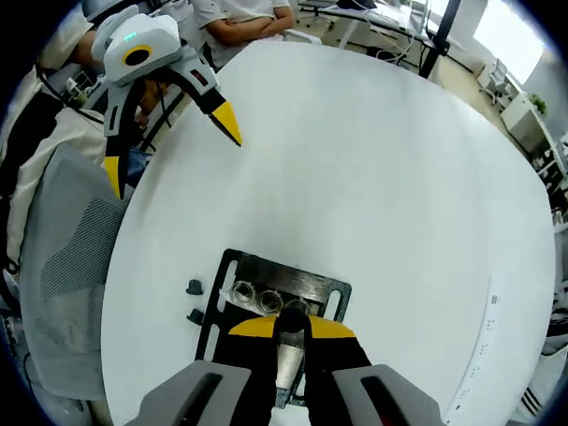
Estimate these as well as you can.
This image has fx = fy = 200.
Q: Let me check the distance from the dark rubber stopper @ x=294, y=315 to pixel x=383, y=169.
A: ~20.7 cm
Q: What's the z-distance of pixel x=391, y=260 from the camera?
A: Maybe 19.4 cm.
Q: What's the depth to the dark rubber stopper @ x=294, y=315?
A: It's 11.7 cm away.
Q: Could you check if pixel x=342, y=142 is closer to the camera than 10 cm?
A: no
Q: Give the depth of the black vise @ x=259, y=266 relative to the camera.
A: 15.8 cm, roughly.
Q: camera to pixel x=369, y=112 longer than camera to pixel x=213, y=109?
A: yes
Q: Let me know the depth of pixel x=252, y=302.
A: The depth is 14.3 cm.
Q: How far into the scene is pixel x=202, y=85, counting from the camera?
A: That's 15.7 cm.
